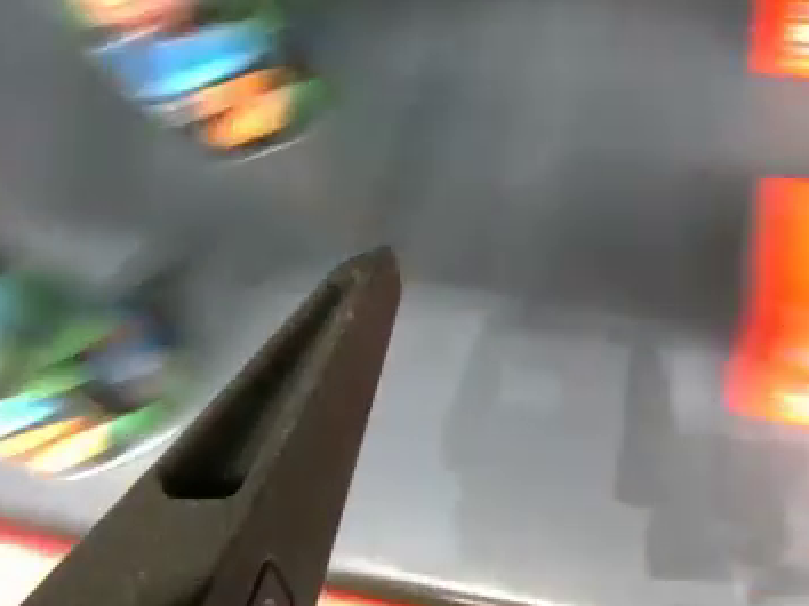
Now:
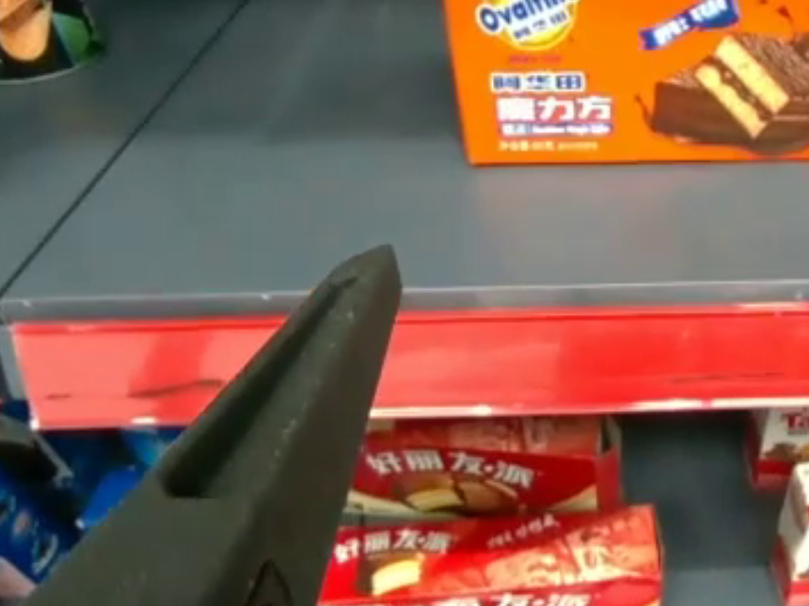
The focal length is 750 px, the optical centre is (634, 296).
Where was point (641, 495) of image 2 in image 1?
hidden
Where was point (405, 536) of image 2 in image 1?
hidden
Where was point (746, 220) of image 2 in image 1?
out of view
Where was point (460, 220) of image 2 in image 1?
[728, 515]
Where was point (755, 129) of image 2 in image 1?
out of view
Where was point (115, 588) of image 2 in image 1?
on the gripper
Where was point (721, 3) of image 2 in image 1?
out of view
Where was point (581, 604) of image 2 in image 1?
out of view
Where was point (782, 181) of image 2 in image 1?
out of view
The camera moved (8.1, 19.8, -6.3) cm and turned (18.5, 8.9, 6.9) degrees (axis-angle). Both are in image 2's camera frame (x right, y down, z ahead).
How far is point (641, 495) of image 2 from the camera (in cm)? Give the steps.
In image 1: hidden, so can't triangulate
Depth ~ 66.0 cm
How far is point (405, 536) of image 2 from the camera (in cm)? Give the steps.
In image 1: hidden, so can't triangulate
Depth ~ 53.1 cm
